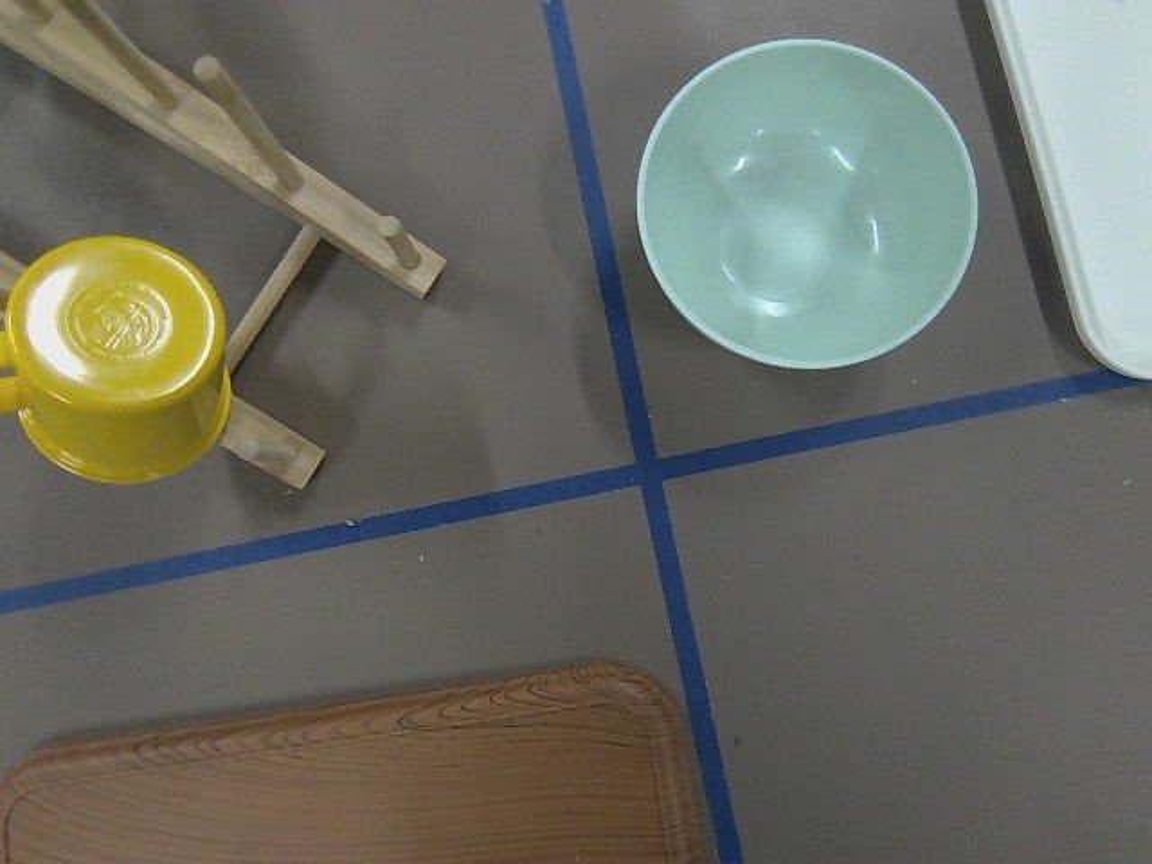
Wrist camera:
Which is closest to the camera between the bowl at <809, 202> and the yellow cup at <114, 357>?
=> the yellow cup
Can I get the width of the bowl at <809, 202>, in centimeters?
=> ~13.3 cm
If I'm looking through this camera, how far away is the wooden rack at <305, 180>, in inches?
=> ~14.0 in
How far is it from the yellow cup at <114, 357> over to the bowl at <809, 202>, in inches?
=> ~11.2 in
